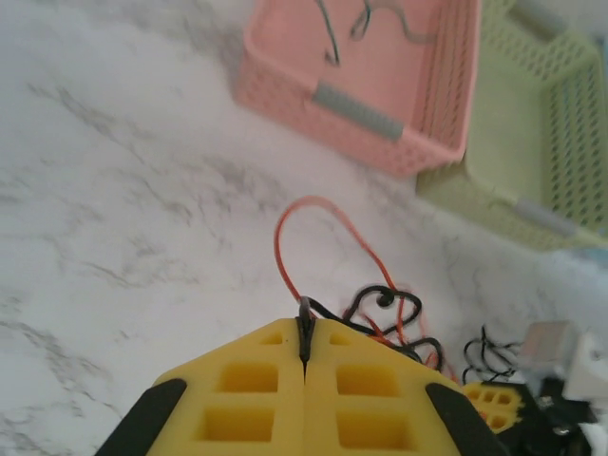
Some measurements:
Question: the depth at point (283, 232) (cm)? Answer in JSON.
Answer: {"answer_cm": 33.1}

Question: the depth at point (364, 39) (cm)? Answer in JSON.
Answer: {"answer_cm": 42.7}

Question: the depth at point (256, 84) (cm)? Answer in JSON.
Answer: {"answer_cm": 30.7}

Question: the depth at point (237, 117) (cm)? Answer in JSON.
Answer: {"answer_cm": 34.3}

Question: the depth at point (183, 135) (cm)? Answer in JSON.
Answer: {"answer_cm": 31.9}

